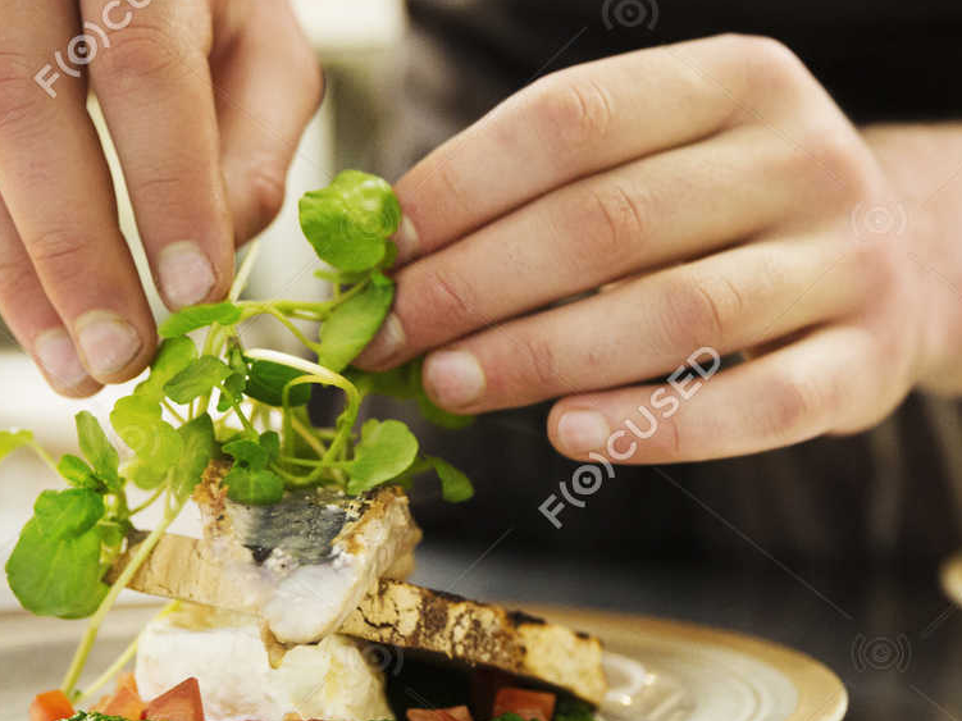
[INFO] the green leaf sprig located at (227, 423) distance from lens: 0.652 meters
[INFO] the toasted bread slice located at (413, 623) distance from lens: 0.620 meters
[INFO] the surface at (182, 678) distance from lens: 0.623 meters
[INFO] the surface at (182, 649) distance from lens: 0.624 meters
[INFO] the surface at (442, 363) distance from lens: 0.655 meters
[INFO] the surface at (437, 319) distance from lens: 0.656 meters
